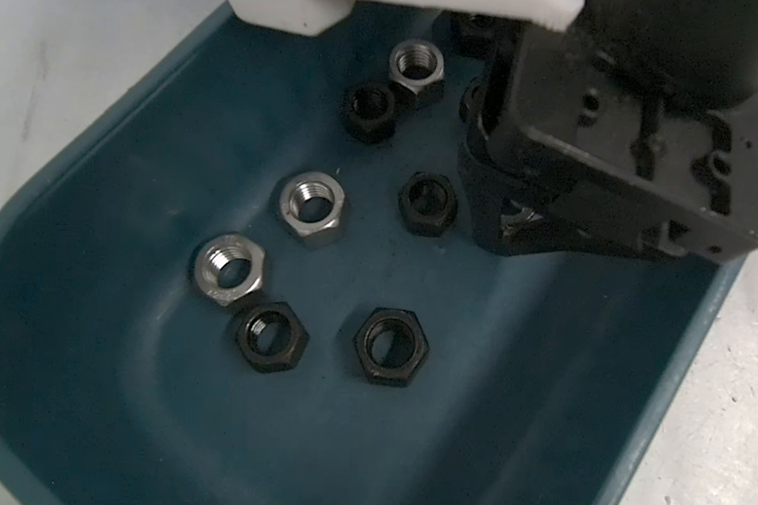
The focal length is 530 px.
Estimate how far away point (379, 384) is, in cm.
18.6
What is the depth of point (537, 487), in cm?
17.4
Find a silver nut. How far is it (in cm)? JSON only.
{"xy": [231, 249], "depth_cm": 18.7}
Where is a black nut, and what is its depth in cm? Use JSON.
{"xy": [390, 368], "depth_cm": 17.9}
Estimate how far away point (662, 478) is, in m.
0.189
